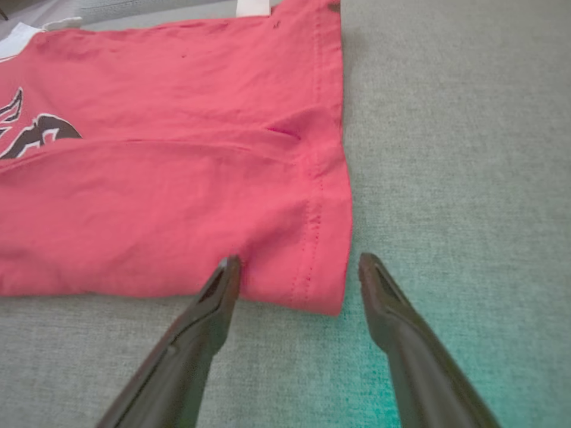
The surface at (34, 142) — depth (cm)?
Somewhere near 17.7 cm.
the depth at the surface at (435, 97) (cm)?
It's 16.7 cm away.
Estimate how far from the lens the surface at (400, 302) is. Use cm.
It's 7.9 cm away.
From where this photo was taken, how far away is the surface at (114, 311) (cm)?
That's 13.1 cm.
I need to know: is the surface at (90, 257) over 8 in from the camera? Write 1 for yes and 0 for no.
0
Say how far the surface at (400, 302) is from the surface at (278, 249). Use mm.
It's about 48 mm.
